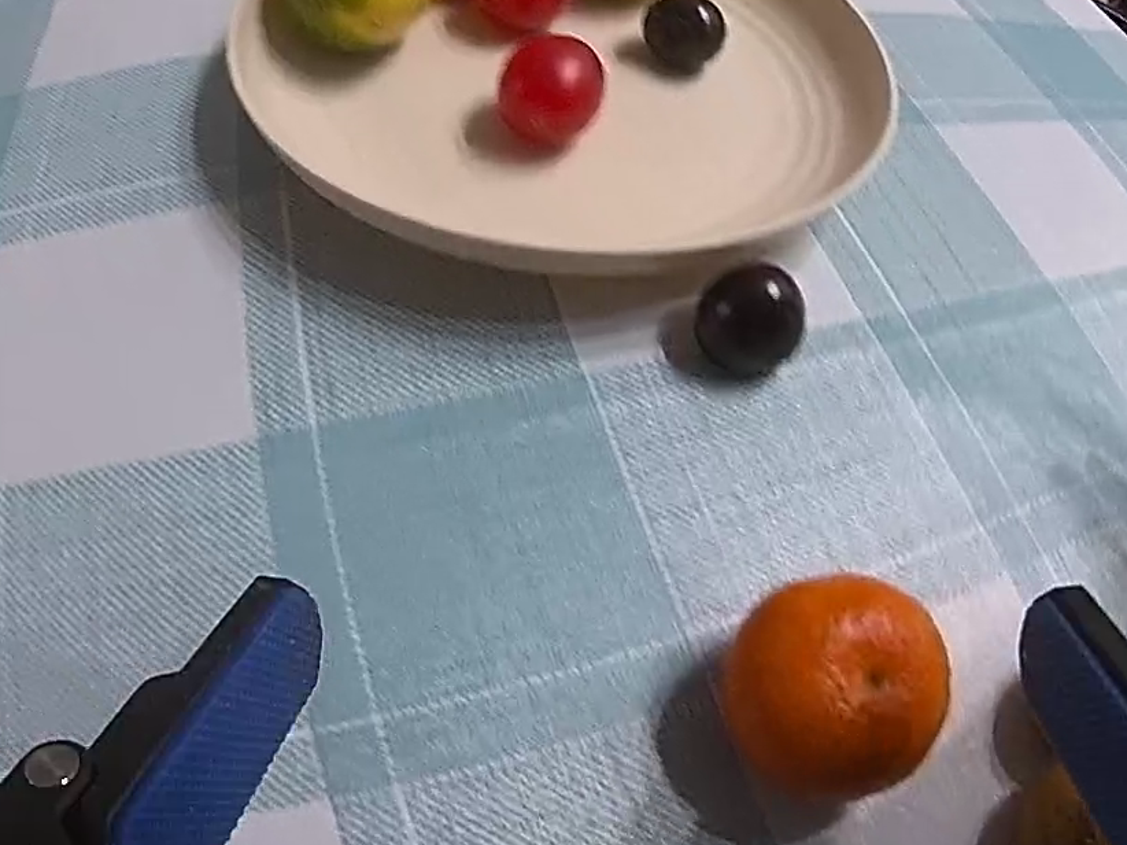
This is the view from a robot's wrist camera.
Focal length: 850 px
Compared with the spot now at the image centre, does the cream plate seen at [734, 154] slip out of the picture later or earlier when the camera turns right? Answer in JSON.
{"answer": "later"}

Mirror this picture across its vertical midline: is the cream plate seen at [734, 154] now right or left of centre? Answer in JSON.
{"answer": "left"}

